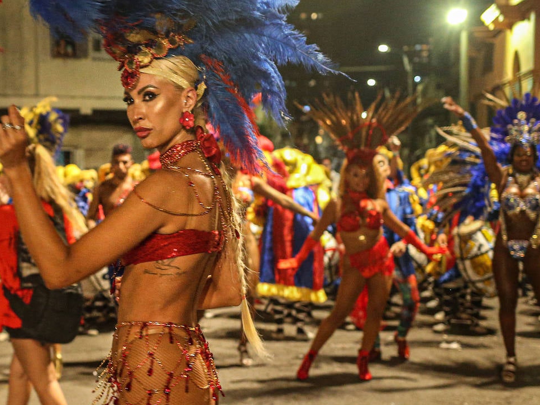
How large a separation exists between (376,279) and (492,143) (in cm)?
207

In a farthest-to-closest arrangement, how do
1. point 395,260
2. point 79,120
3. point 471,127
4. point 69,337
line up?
point 79,120 > point 395,260 > point 471,127 > point 69,337

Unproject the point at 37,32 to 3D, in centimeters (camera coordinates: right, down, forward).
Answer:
(-719, -526, 2418)

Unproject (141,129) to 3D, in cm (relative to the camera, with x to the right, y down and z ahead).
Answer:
(-44, -25, 264)

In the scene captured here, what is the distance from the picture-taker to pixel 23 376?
15.8 feet

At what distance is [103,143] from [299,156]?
636 inches

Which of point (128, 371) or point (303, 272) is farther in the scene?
point (303, 272)

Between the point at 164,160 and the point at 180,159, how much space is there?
6 cm

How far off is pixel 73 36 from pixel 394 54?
23.2 metres

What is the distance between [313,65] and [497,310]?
999 cm

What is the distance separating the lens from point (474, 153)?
850 cm

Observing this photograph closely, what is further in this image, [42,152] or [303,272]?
[303,272]

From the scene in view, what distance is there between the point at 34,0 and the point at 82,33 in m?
0.19

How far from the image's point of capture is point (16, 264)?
4.88 meters

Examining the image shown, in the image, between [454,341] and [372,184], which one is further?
[454,341]

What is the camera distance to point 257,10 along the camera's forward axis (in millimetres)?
2887

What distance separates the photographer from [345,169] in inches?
294

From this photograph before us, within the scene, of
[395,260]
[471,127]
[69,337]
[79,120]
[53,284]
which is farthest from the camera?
[79,120]

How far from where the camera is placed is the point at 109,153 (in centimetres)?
2513

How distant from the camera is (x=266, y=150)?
8679 millimetres

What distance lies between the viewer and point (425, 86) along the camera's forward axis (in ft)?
89.2

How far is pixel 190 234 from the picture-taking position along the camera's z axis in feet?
8.40

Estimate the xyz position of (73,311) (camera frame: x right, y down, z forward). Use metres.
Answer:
(-1.23, 0.68, 4.86)
